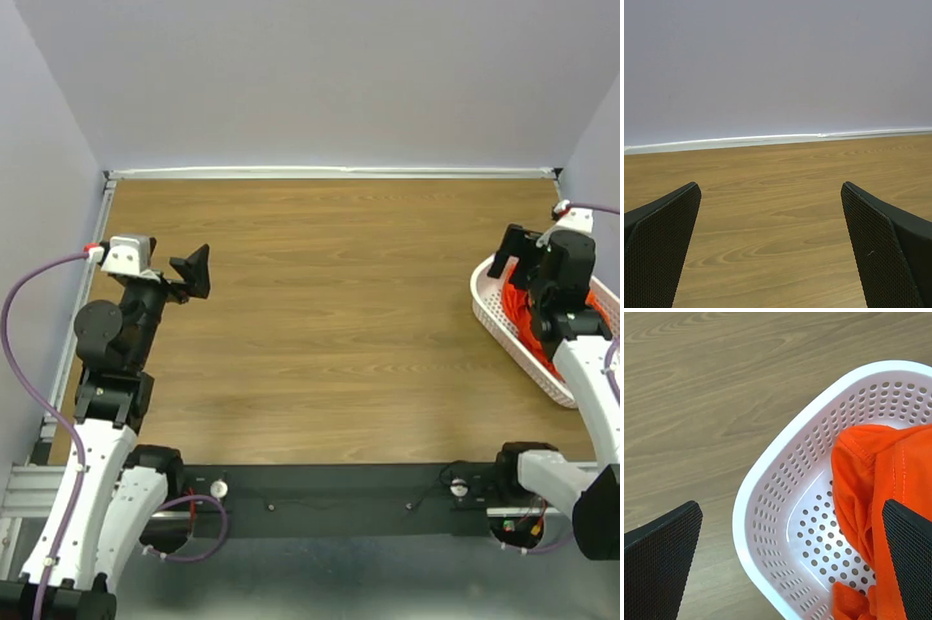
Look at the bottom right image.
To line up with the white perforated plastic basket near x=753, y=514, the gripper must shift left.
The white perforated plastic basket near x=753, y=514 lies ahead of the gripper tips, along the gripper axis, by 2.6 inches.
